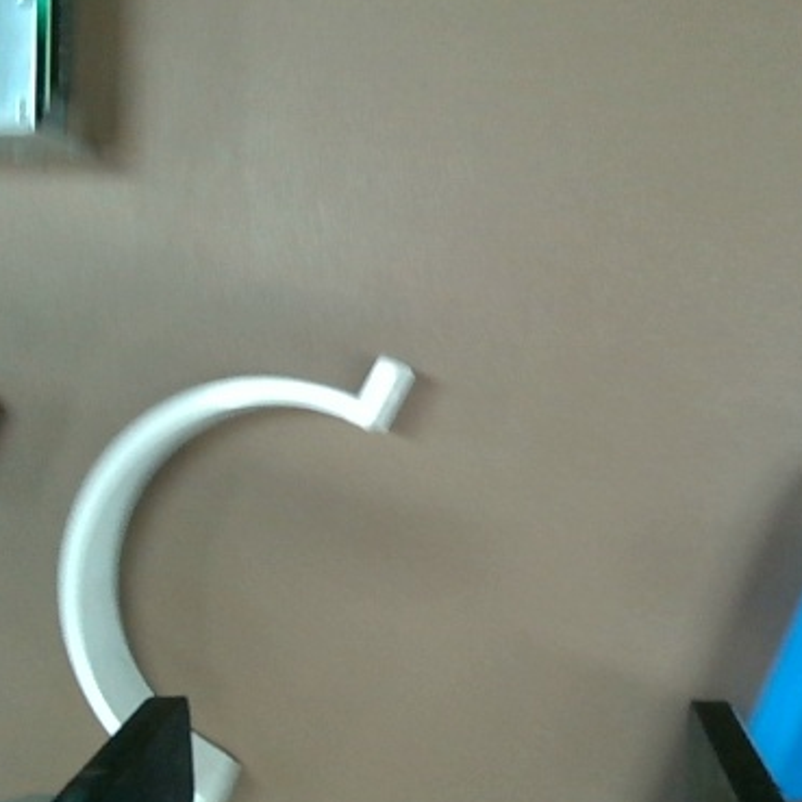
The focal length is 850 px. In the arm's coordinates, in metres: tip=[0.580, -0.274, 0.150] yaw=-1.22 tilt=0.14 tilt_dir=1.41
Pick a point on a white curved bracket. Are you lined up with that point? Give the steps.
White curved bracket: pixel (116, 687)
Going straight down, the gripper lands at: (514, 581)
Error right in the image ~ -0.153 m
Error up in the image ~ -0.040 m
Image right, in the arm's axes = (cos(yaw), sin(yaw)) = (cos(-1.22), sin(-1.22)) = (0.344, -0.939)
Image up, in the arm's axes = (-sin(yaw), cos(yaw)) = (0.939, 0.344)
Move = error right * image right + error up * image up = -0.153 * (0.344, -0.939) + (-0.040) * (0.939, 0.344) = (-0.090, 0.130) m
Target = tip + move = (0.580, -0.274) + (-0.090, 0.130) = (0.490, -0.144) m
Length of the move = sqrt((-0.090)**2 + 0.130**2) = 0.158 m
Lined up (within 0.02 m)? 0.158 >= 0.02, so no
